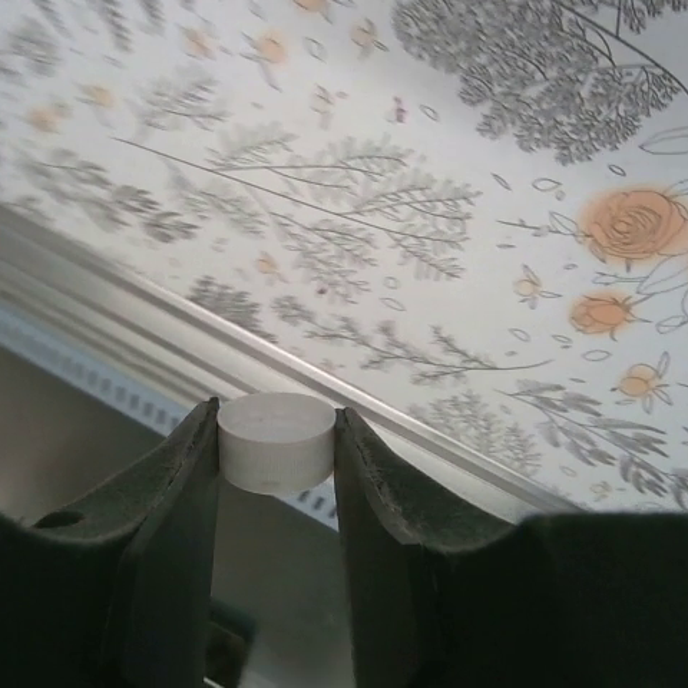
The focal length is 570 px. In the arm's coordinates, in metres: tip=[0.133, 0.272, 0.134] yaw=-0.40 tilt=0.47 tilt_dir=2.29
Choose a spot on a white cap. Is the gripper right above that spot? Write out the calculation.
White cap: at (274, 433)
Going straight down, the gripper lands at: (278, 414)
Gap right in the picture ≈ 0.004 m
Gap up in the picture ≈ 0.004 m
Picture right, in the arm's axes = (cos(yaw), sin(yaw)) = (cos(-0.40), sin(-0.40)) = (0.921, -0.389)
Picture up, in the arm's axes = (-sin(yaw), cos(yaw)) = (0.389, 0.921)
Move = gap right × picture right + gap up × picture up = 0.004 × (0.921, -0.389) + 0.004 × (0.389, 0.921) = (0.005, 0.002) m
New position = tip + move = (0.133, 0.272) + (0.005, 0.002) = (0.138, 0.274) m
Length of the move = √(0.005² + 0.002²) = 0.005 m
Lined up (within 0.02 m)? 0.005 < 0.02, so yes
